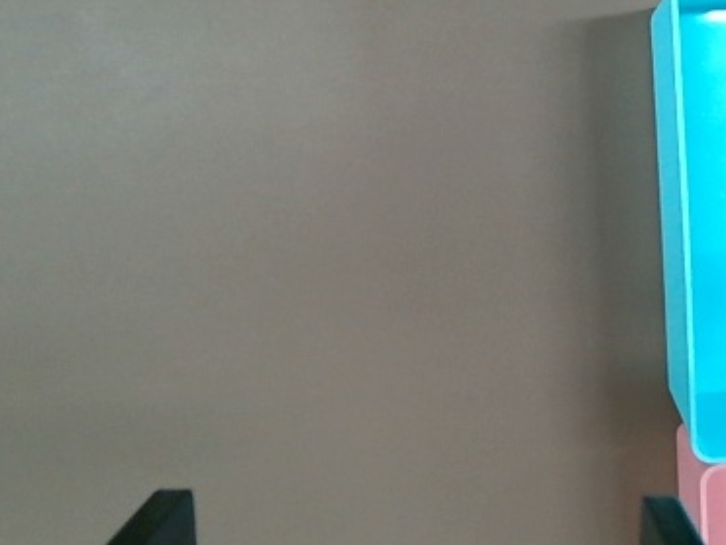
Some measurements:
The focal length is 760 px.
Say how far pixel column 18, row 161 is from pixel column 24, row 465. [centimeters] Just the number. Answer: 24.5
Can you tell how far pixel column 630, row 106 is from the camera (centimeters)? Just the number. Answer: 53.7
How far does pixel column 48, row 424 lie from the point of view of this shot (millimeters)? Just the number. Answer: 651
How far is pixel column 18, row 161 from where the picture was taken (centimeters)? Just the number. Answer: 61.5
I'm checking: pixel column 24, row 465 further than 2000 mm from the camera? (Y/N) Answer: N
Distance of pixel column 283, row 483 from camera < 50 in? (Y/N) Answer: Y
